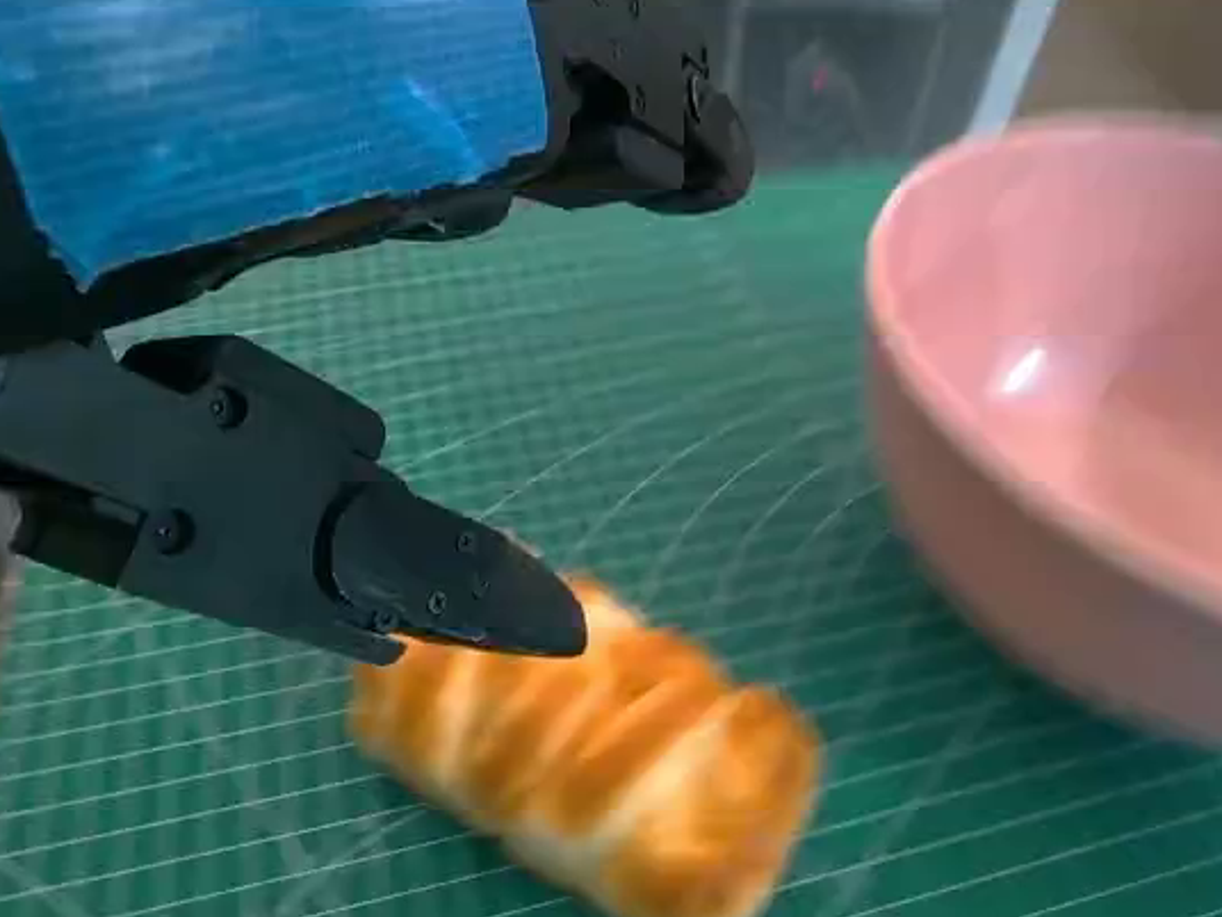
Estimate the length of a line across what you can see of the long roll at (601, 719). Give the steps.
Actual span: about 6.0 cm
Edge pixels: (515, 862), (658, 628)
Span in pixels = sqrt((658 - 515)^2 + (862 - 628)^2) = 274 px
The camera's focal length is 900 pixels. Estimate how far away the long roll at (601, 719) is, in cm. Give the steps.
Depth = focal length * actual span / span in pixels = 900 * 6.0 / 274 = 19.7 cm
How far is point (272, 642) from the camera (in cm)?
24.6
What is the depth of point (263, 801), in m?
0.216
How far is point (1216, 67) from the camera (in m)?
2.117
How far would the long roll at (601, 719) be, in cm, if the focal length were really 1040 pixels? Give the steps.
Depth = focal length * actual span / span in pixels = 1040 * 6.0 / 274 = 22.8 cm
